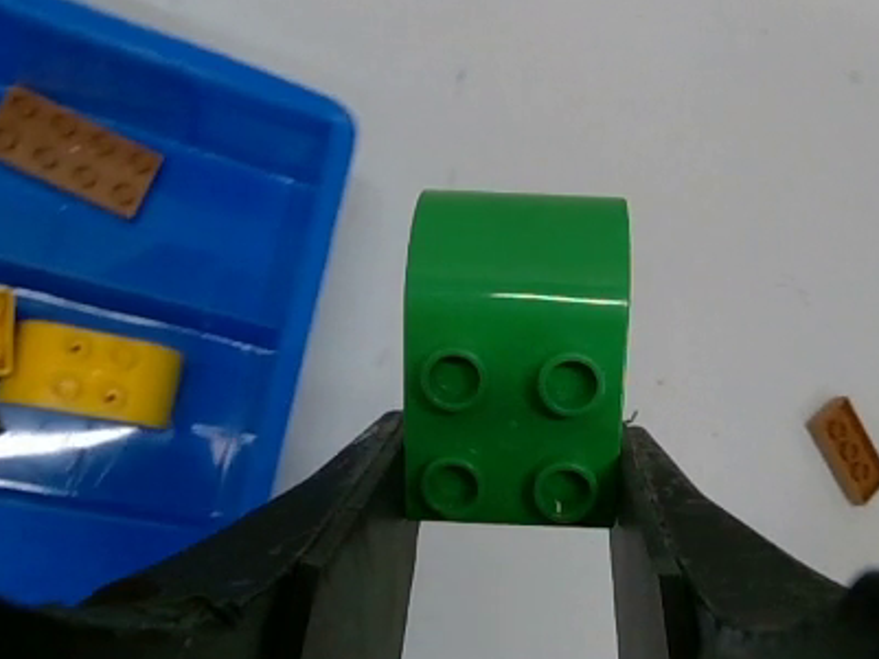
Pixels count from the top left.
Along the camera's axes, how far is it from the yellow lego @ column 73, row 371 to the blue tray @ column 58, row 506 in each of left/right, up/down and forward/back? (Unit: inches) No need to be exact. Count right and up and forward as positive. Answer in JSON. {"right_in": -1, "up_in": -2, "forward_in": 1}
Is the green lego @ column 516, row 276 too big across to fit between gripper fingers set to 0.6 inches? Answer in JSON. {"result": true}
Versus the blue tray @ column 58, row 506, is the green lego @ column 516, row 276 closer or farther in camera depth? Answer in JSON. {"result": "closer"}
